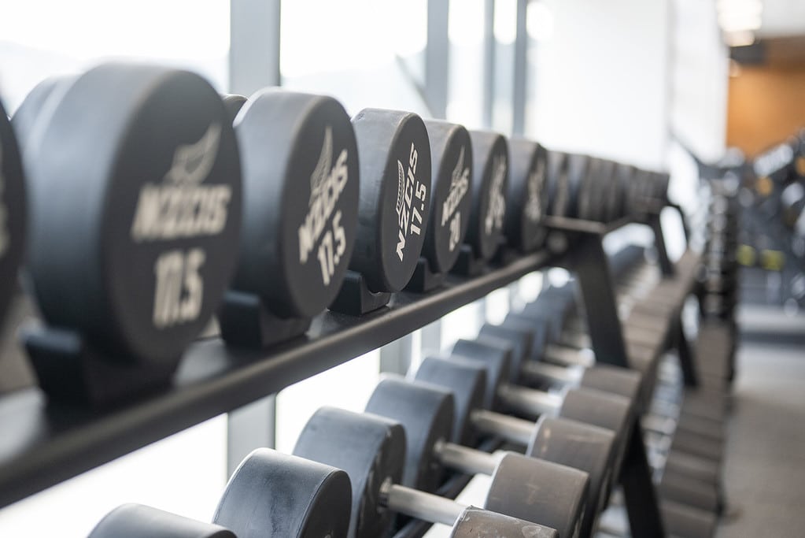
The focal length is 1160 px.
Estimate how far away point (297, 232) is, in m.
0.847
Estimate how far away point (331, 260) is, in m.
0.911
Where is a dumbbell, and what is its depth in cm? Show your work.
Location: (127, 225)
Edges: (105, 399), (148, 66)
Size in pixels = √((148 - 105)² + (399 - 66)²) = 336 px
Physical size ≈ 20.1 cm
Distance from the camera = focal length · physical size / size in pixels = 1160 · 20.1 / 336 = 69.4 cm
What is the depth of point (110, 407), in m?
0.723
